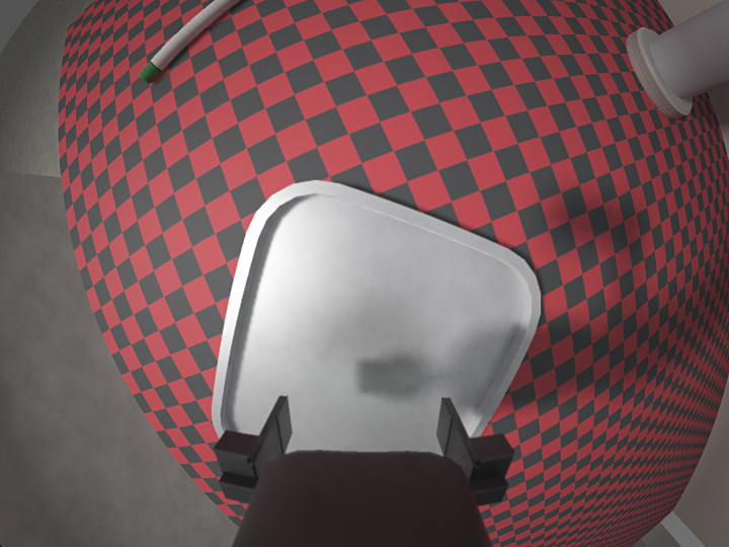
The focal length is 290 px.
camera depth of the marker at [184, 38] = 12.0 cm
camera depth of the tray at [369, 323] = 15.1 cm
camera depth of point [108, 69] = 12.8 cm
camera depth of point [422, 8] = 12.7 cm
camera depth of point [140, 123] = 13.7 cm
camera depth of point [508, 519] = 18.3 cm
